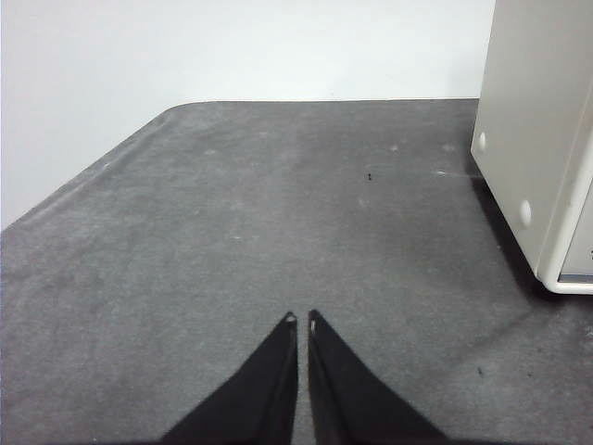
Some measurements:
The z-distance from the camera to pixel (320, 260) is 34 cm.
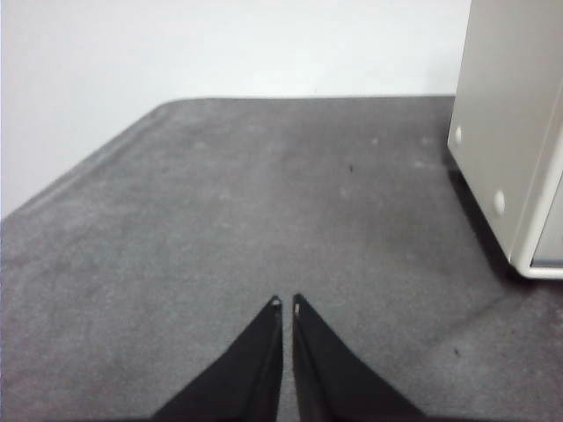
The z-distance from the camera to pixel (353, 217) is 38 cm.
